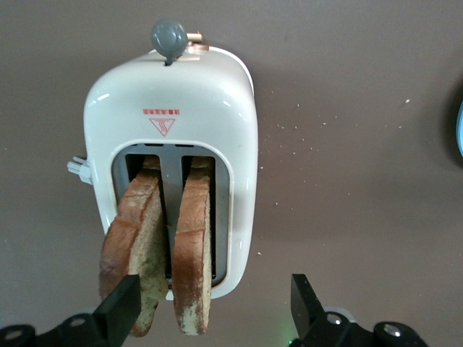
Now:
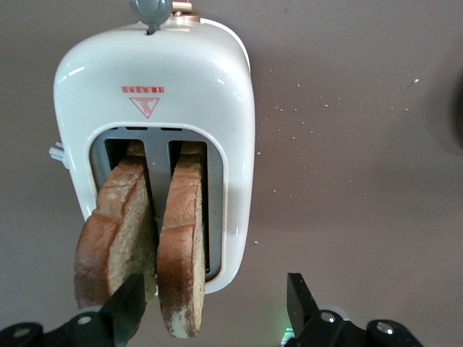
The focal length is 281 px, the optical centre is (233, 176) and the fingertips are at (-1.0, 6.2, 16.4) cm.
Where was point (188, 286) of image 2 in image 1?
[199, 283]
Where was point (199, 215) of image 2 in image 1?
[207, 222]
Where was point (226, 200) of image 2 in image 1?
[231, 209]
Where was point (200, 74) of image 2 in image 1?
[211, 98]
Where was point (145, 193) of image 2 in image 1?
[158, 202]
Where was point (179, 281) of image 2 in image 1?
[191, 278]
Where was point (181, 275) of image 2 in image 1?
[193, 273]
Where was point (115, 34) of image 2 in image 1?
[138, 65]
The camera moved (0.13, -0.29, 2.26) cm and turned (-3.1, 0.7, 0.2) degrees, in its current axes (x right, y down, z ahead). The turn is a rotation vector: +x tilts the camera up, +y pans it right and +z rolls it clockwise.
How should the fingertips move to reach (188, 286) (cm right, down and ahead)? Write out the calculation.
In image 1: (199, 283)
Lens distortion: small
Corrected for the turn = (199, 283) rotated by (3.1, -0.7, -0.2) degrees = (197, 266)
Parallax in y = 266 - 286 = -20 px
Pixels from centre = 266 - 176 = 90 px
Depth = (focal length * move down - pixels from centre * move ahead) / parallax = (281 * (-0.29) - 90 * 2.26) / (-20) = (-81.49 - 203.4) / (-20) = -284.89 / (-20) = 14.2 cm
Right of the camera = (x - centre x) * depth / focal length = (188 - 233) * 14.2 / 281 = -2.3 cm
Down from the camera = (y - centre y) * depth / focal length = (286 - 176) * 14.2 / 281 = 5.6 cm
Offset = (right, down, depth) - fingertips = (-2.3, 5.6, 14.2) - (-1.0, 6.2, 16.4) = (-1.3, -0.6, -2.2) cm
Would the fingertips close on that exact spot? yes
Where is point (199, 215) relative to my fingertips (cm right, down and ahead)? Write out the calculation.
In image 1: (207, 222)
Lens distortion: small
Corrected for the turn = (207, 222) rotated by (3.1, -0.7, -0.2) degrees = (204, 207)
Parallax in y = 207 - 215 = -8 px, too small to triangulate
Depth ~ 18.9 cm
Right of the camera = (x - centre x) * depth / focal length = (199 - 233) * 18.9 / 281 = -2.3 cm
Down from the camera = (y - centre y) * depth / focal length = (215 - 176) * 18.9 / 281 = 2.6 cm
Offset = (right, down, depth) - fingertips = (-2.3, 2.6, 18.9) - (-1.0, 6.2, 16.4) = (-1.3, -3.6, 2.5) cm
Would the fingertips close on that exact spot? no
